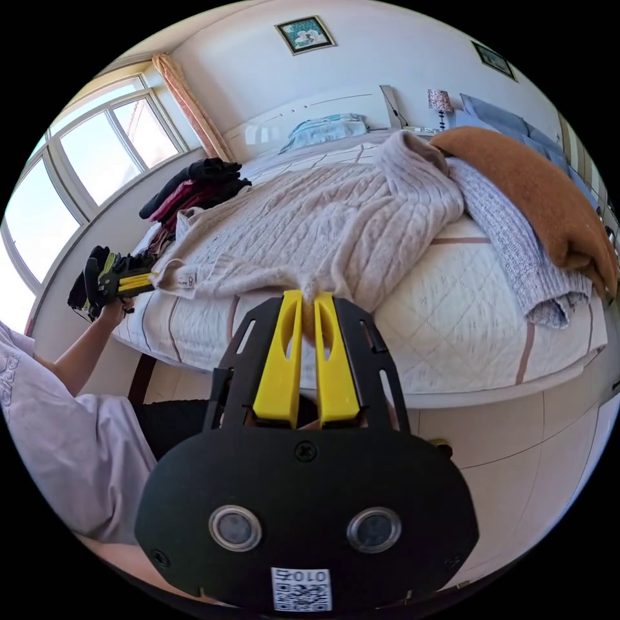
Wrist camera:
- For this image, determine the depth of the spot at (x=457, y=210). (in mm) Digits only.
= 176
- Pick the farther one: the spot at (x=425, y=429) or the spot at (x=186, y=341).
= spot at (x=425, y=429)
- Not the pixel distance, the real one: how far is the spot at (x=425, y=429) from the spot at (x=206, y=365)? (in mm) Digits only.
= 710
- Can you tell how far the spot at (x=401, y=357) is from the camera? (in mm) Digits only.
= 160
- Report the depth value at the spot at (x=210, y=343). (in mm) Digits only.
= 249
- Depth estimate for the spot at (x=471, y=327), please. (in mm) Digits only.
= 132
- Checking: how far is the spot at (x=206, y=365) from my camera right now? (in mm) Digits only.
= 269
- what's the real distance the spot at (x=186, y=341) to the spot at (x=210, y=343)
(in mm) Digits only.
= 68
